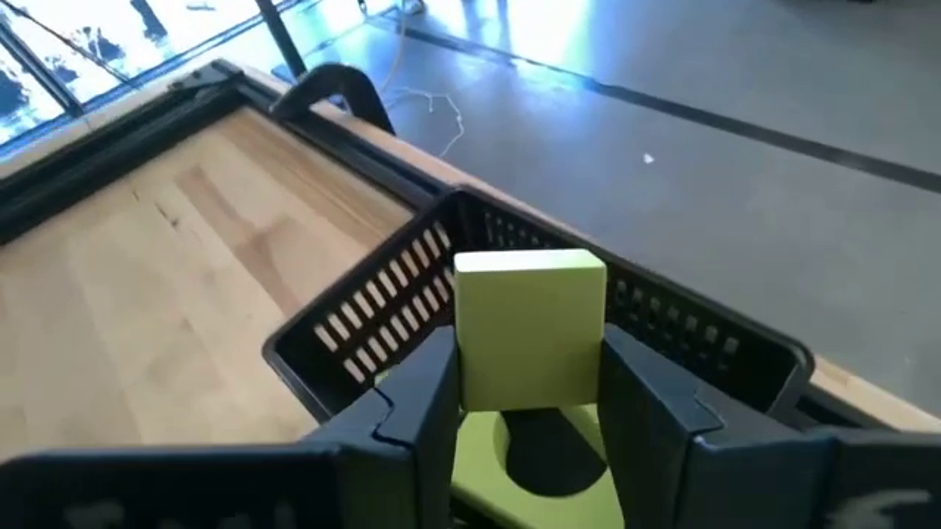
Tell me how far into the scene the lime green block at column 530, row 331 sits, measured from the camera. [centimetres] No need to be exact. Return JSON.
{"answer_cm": 10}
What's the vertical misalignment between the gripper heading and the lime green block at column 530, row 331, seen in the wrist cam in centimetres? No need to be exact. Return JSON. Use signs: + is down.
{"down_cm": -1}
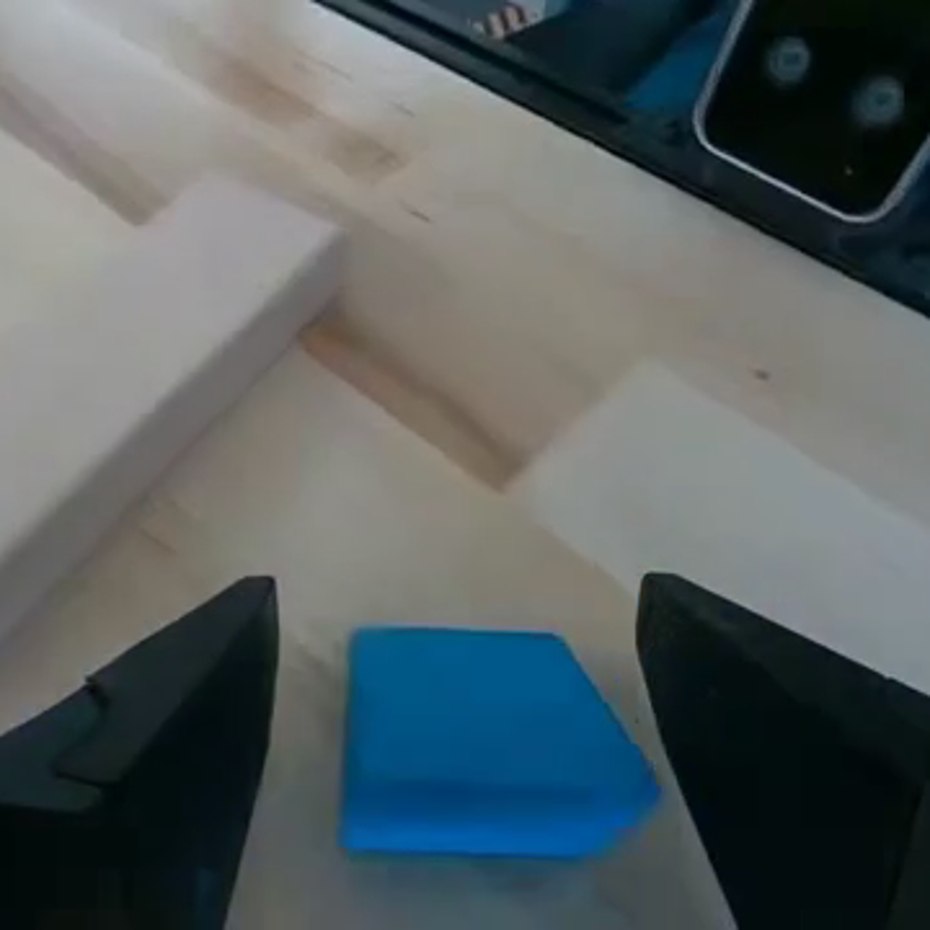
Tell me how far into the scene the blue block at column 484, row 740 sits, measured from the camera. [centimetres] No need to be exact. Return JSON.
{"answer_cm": 9}
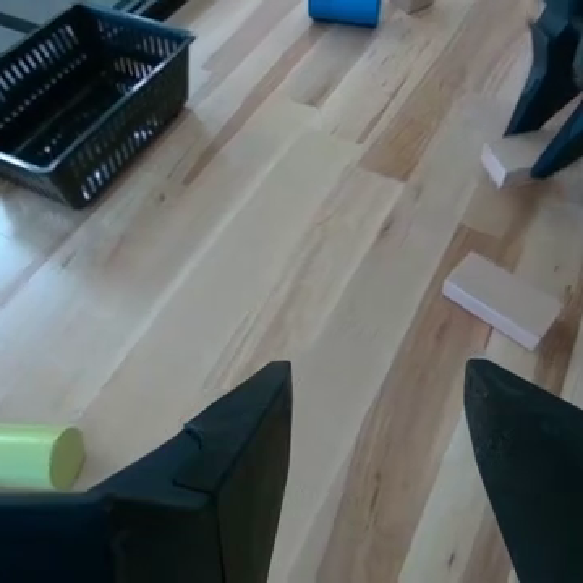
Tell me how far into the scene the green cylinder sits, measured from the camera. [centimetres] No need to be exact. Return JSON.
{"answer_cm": 24}
